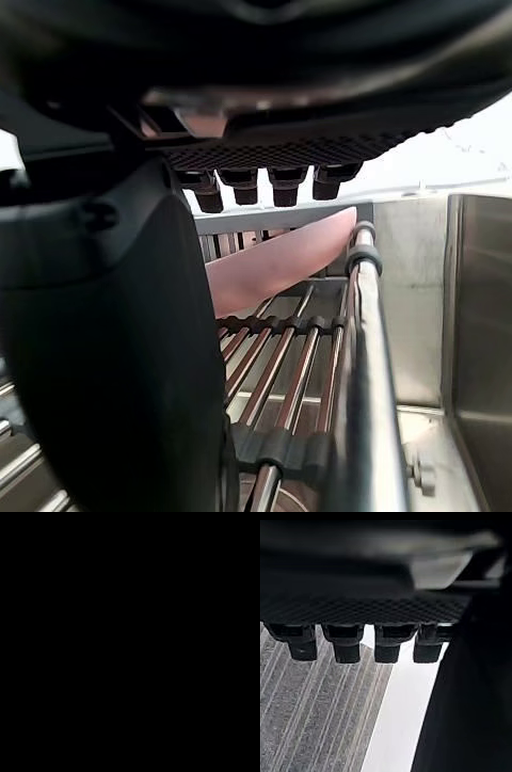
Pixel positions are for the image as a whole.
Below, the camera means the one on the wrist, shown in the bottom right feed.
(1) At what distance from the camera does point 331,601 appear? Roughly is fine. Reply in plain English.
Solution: About 68 mm from the camera.
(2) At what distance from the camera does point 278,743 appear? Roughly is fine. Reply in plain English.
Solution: About 605 mm from the camera.
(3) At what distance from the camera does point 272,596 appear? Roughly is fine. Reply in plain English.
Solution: About 65 mm from the camera.
